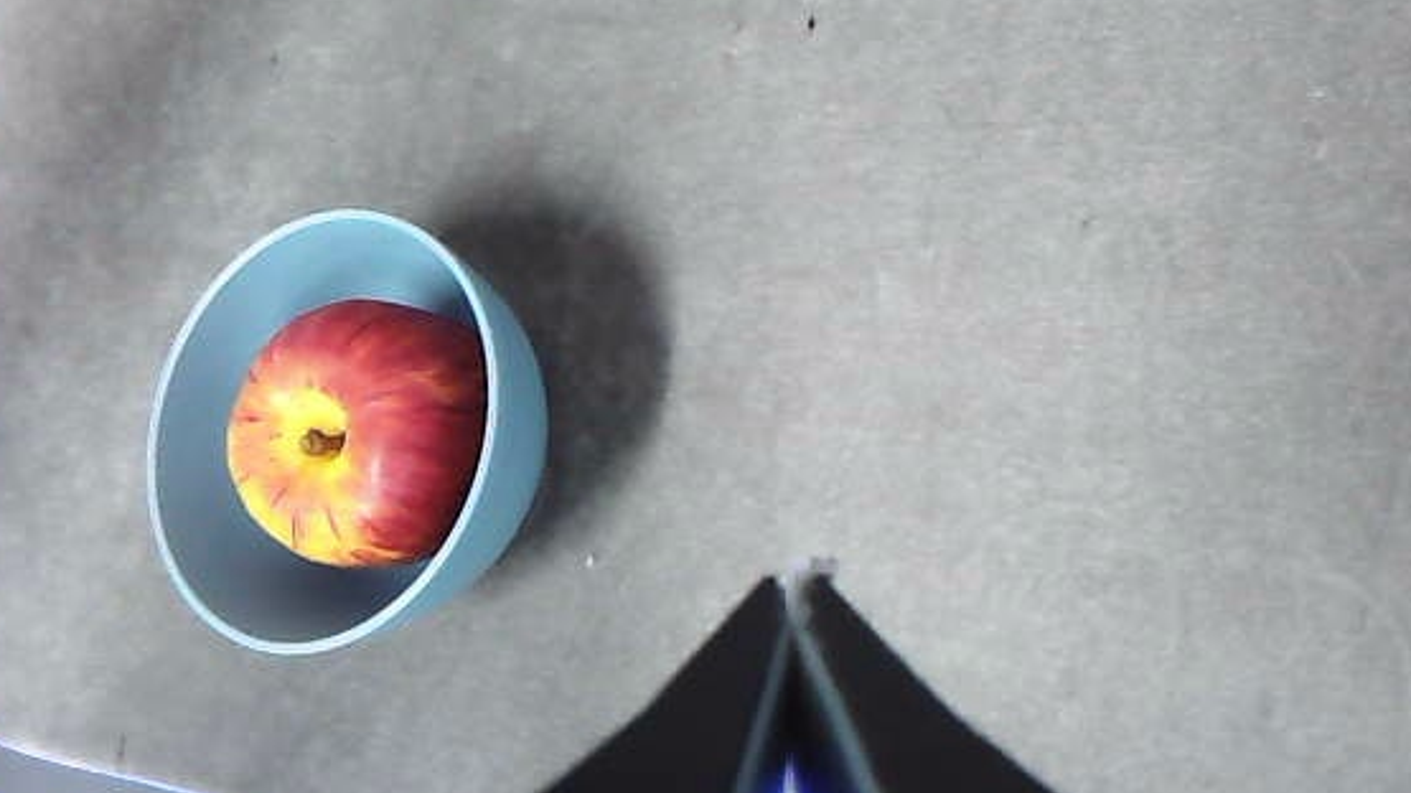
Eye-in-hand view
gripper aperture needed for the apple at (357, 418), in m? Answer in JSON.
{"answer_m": 0.069}

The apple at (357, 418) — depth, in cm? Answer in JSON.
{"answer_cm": 29.5}

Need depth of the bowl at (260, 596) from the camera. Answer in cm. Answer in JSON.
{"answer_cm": 32.8}

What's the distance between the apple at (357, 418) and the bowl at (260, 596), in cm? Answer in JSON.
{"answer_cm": 7.3}

